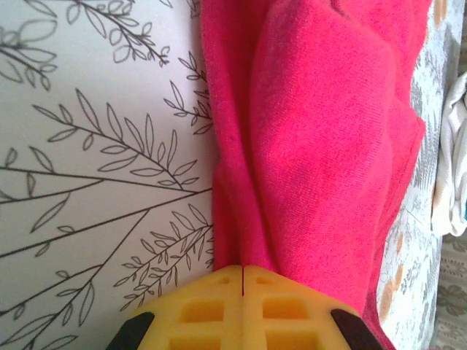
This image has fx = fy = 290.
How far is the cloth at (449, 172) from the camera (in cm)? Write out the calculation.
Real size: about 19.7 cm
Edge pixels: (449, 90), (449, 232)
Size in the image = 232 - 90 = 142 px
Distance = focal length * real size / size in the image = 290 * 19.7 / 142 = 40.2 cm
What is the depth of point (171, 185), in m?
0.075
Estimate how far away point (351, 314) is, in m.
0.062
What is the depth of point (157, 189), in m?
0.072
